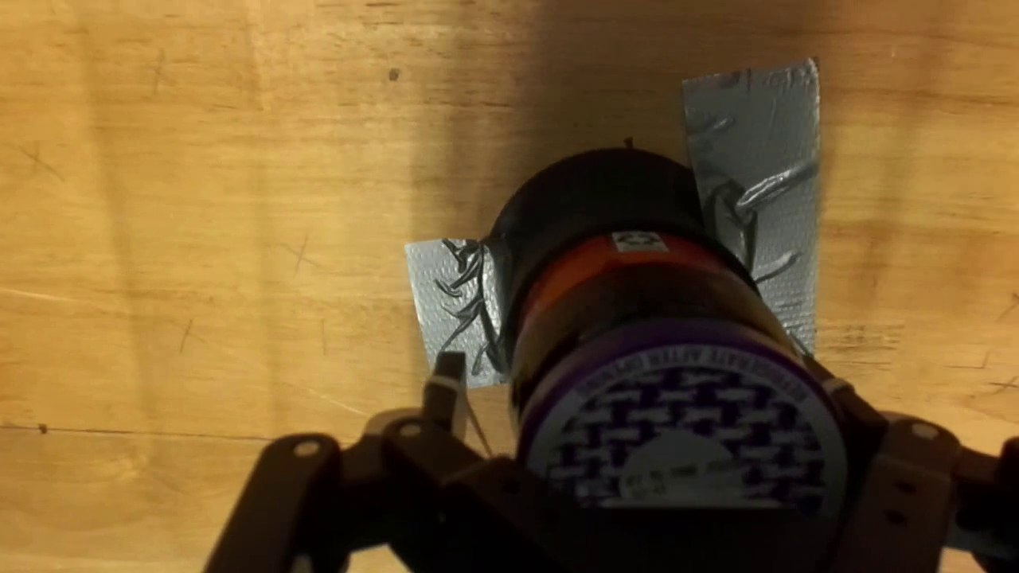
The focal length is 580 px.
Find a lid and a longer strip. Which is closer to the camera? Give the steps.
Lid: pixel (687, 415), depth ~ 11.5 cm
Longer strip: pixel (768, 135), depth ~ 21.9 cm
Comparison: 11.5 < 21.9
Closer: lid
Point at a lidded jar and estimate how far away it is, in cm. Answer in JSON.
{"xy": [661, 305], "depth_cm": 12.5}
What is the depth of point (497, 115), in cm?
22.2
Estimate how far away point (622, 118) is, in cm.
22.0
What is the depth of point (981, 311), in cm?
23.9
